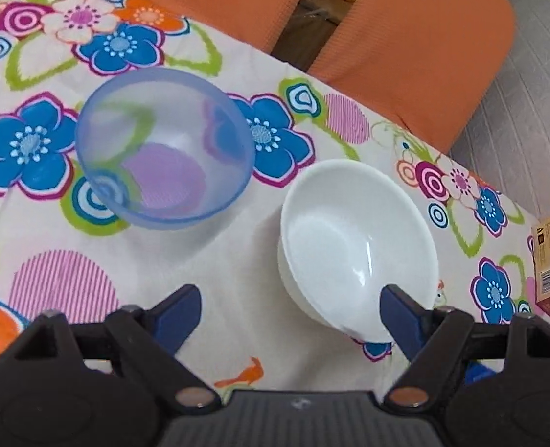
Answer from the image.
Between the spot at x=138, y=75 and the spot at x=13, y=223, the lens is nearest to the spot at x=13, y=223.
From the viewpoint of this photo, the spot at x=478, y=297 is 306 millimetres away.
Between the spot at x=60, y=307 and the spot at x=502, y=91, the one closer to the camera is the spot at x=60, y=307.
